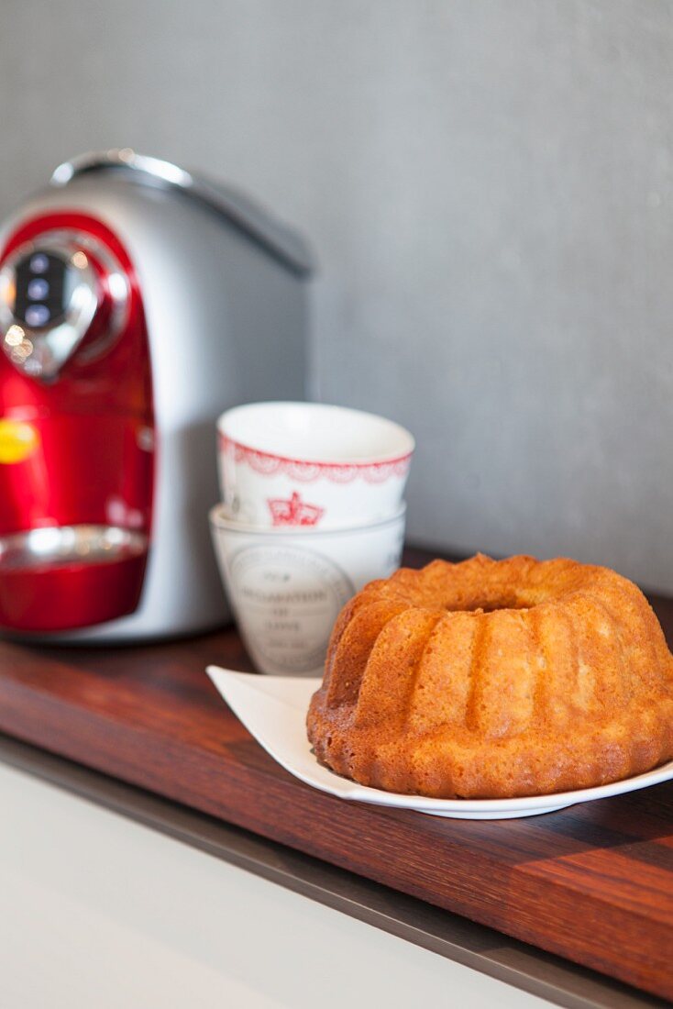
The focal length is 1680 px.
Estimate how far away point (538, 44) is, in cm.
91.4
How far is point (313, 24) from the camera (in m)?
1.01
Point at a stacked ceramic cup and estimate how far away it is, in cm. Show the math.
Position in the image: (304, 522)
Endpoints: (274, 673), (327, 406)
Size in pixels = sqrt((327 - 274)^2 + (673 - 406)^2) = 272 px
Real size: about 13.0 cm
Depth = focal length * real size / size in pixels = 1680 * 13.0 / 272 = 80.3 cm
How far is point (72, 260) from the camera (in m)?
0.84
